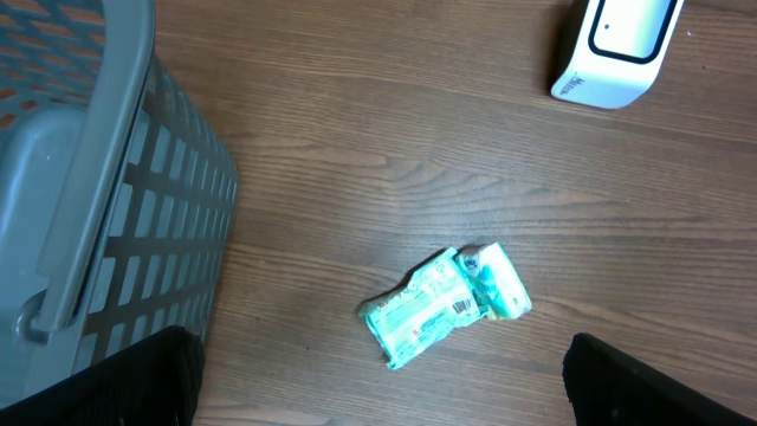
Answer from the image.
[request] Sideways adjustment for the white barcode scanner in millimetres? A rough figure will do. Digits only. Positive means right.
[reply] +235
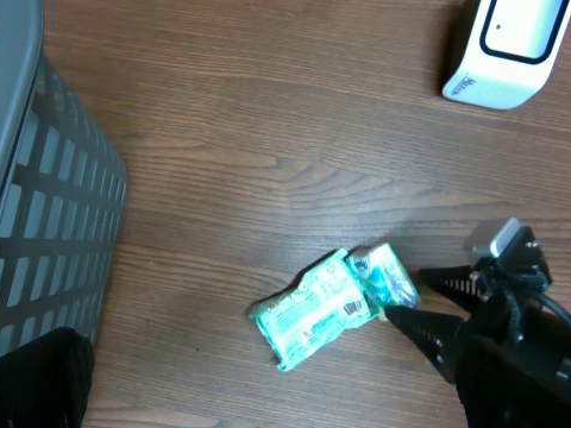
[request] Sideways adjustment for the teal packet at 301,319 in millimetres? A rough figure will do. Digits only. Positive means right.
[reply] +30
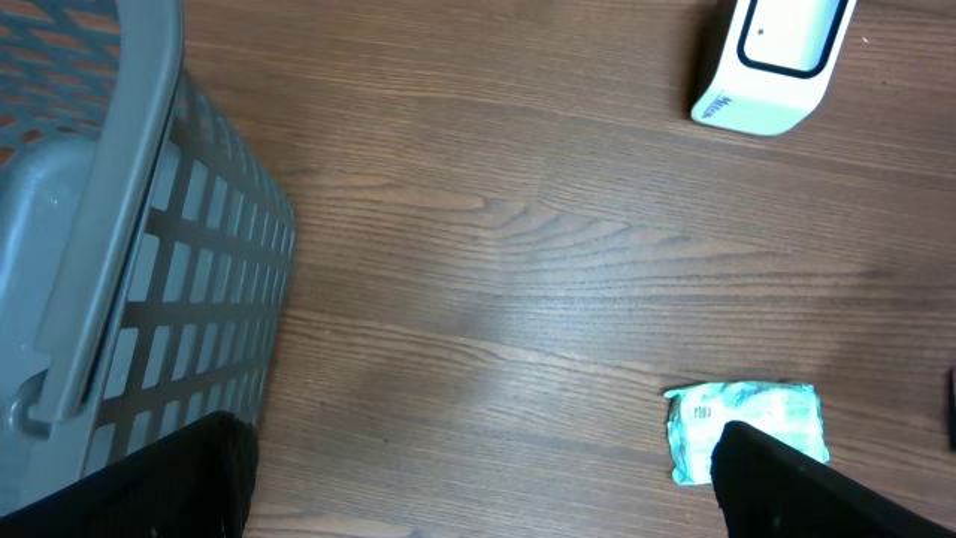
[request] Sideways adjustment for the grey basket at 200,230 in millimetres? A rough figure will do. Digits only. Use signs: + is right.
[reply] -126
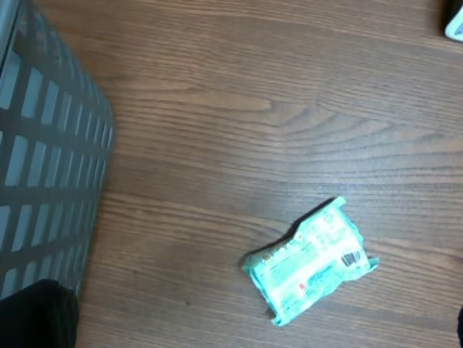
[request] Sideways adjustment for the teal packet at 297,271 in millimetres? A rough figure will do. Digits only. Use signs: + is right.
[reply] +30
